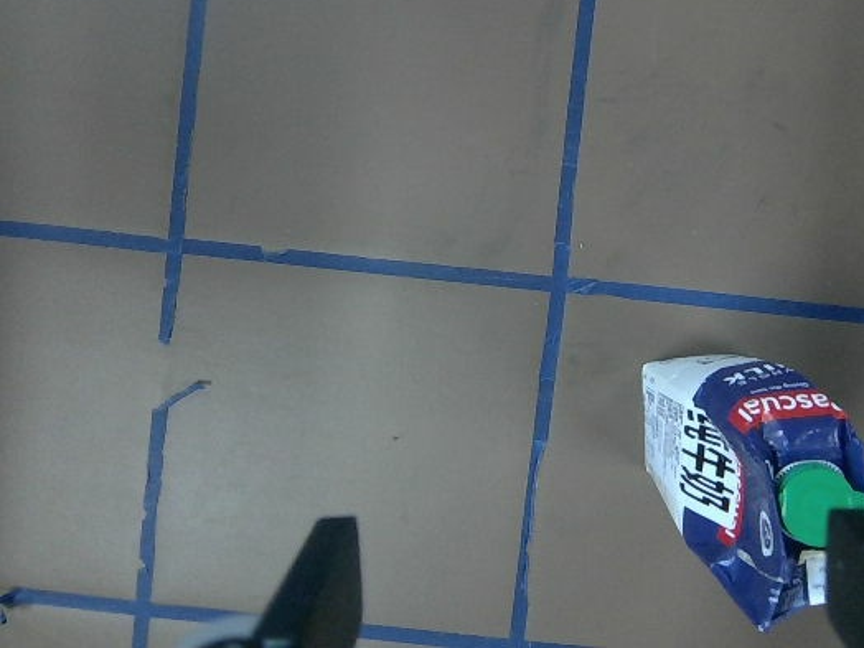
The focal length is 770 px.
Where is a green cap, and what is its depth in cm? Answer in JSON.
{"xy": [815, 487], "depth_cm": 30.9}
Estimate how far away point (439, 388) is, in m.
0.497
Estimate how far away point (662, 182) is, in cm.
49.3
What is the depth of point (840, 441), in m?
0.325
